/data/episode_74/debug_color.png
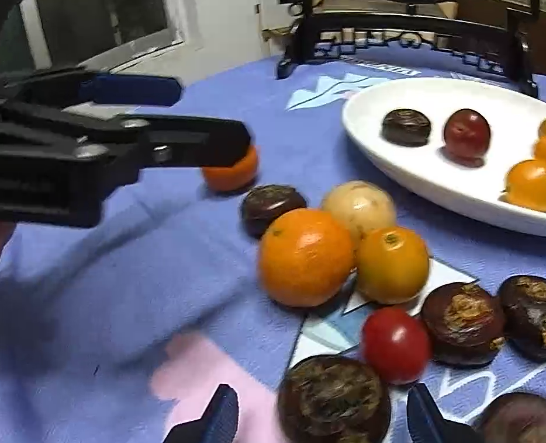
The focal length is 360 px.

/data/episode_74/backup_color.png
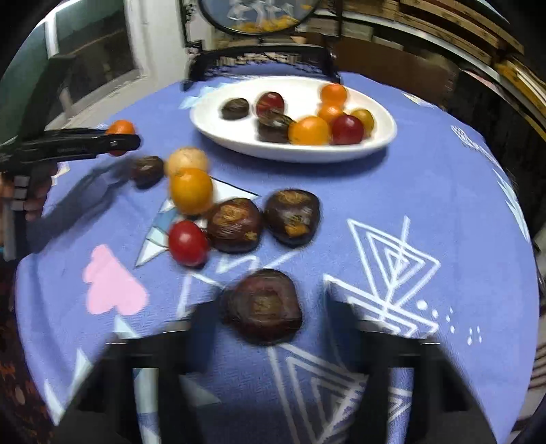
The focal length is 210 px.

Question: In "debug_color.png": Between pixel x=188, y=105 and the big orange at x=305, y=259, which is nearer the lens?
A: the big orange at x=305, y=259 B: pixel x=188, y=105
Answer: A: the big orange at x=305, y=259

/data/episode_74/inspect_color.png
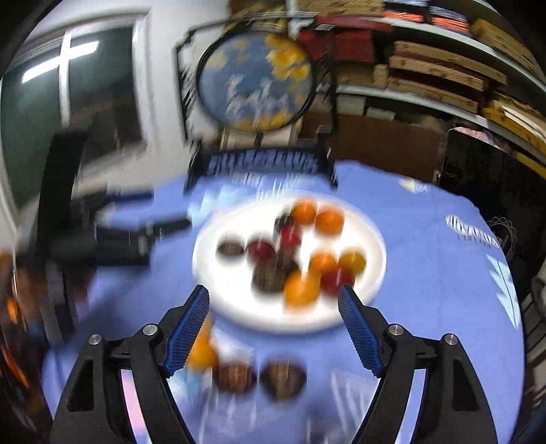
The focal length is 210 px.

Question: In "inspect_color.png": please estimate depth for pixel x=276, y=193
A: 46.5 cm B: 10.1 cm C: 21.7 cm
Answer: A: 46.5 cm

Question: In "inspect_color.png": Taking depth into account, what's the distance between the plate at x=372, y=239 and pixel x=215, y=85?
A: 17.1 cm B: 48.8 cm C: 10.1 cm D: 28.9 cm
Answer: B: 48.8 cm

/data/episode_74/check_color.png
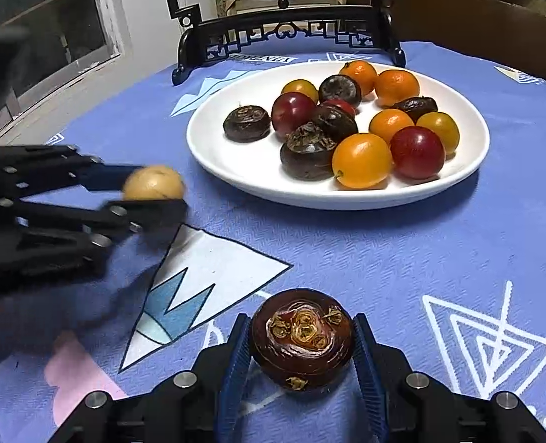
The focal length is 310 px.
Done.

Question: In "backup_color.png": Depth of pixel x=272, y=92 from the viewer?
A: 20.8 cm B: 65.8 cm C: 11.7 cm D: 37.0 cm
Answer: A: 20.8 cm

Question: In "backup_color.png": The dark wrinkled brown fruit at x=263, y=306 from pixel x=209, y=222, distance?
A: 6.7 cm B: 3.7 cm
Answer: A: 6.7 cm

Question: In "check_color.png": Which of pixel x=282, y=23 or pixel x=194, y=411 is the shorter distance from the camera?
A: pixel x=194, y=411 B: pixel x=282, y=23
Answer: A: pixel x=194, y=411

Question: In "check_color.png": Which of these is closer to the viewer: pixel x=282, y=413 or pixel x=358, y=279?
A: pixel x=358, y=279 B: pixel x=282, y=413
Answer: B: pixel x=282, y=413

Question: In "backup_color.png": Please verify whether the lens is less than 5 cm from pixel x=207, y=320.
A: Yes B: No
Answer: B: No

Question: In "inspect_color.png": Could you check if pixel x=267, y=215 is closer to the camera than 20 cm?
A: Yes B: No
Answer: B: No

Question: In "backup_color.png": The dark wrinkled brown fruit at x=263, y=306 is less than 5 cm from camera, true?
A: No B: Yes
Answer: A: No

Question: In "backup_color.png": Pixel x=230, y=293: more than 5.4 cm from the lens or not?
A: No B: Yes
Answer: B: Yes

